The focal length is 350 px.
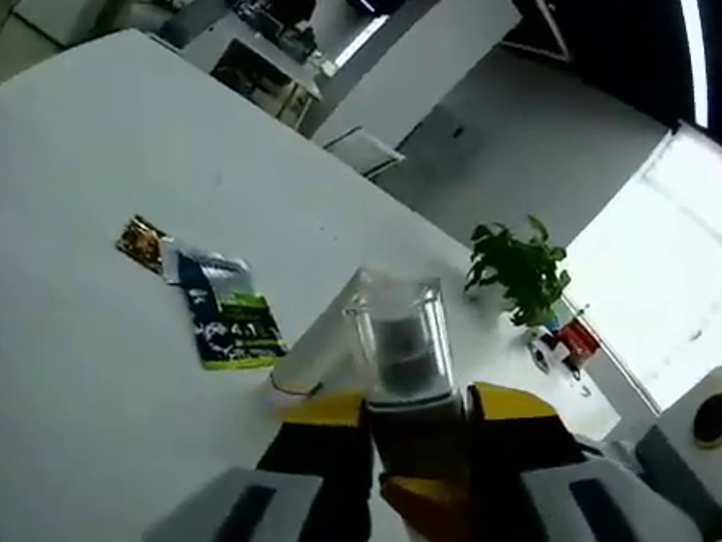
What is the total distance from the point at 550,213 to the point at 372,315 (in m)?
2.816

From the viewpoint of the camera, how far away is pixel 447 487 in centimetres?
8.6

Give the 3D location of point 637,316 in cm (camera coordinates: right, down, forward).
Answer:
(183.6, 38.0, 177.5)

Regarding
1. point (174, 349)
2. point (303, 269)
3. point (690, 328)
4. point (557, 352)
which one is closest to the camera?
point (174, 349)

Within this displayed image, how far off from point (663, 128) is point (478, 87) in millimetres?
2117

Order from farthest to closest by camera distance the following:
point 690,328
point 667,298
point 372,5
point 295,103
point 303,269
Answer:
1. point 372,5
2. point 295,103
3. point 667,298
4. point 690,328
5. point 303,269

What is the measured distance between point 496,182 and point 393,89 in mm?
1250

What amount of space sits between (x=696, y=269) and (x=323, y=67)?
5.416 metres

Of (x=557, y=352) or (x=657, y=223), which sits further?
(x=657, y=223)

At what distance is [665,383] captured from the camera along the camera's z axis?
1.497 meters

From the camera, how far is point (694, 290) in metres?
1.477

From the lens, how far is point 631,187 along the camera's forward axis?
1977 mm

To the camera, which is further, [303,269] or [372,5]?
[372,5]

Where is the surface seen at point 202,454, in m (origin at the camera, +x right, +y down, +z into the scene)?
(-0.138, 0.154, 0.237)

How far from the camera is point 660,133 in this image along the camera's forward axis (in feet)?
5.921

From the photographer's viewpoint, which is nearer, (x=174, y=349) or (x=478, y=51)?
(x=174, y=349)

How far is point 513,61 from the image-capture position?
3070 mm

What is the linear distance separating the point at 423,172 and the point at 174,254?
3.417m

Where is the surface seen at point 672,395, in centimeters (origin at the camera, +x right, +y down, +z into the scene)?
(192.0, 90.9, 143.7)

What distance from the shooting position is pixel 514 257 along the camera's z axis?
3.194 ft

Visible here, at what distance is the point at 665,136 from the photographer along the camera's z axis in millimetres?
1770

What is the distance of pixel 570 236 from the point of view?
89.43 inches

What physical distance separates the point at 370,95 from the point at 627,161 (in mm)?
2224
